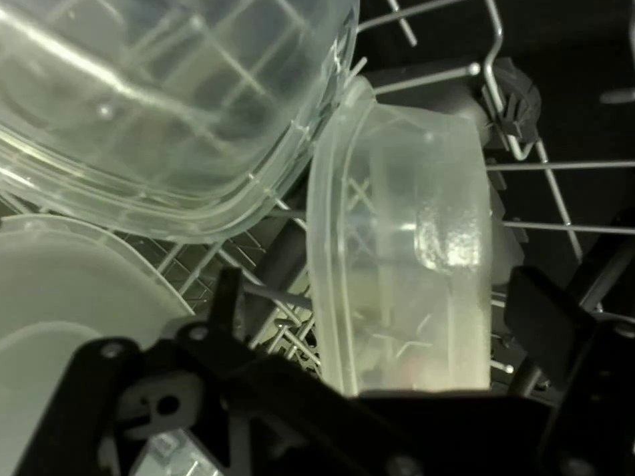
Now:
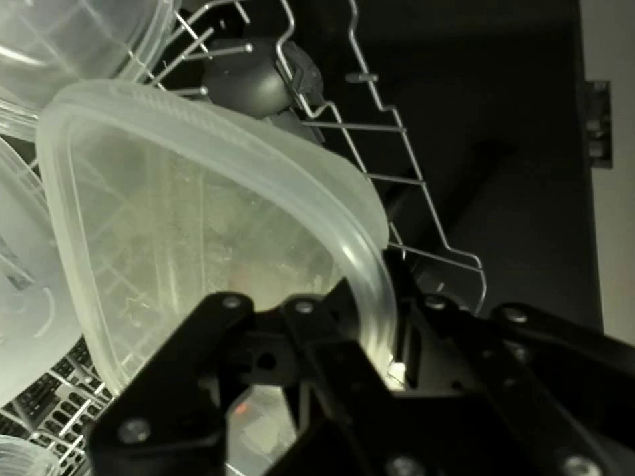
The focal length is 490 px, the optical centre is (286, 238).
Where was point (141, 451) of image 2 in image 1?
on the gripper
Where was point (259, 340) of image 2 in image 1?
on the gripper
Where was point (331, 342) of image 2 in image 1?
on the gripper
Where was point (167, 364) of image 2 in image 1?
on the gripper
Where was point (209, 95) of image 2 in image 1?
hidden
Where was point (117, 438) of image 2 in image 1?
on the gripper
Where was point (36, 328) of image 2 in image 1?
out of view
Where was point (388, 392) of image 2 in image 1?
on the gripper
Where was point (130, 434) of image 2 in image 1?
on the gripper
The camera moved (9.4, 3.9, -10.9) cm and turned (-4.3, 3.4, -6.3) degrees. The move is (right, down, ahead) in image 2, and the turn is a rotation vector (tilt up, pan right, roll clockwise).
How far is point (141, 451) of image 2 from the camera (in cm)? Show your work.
Match in image 1: it moves with the camera, so can't triangulate
Depth ~ 8.0 cm
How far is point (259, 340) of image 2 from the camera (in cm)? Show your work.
Match in image 1: it moves with the camera, so can't triangulate
Depth ~ 11.1 cm
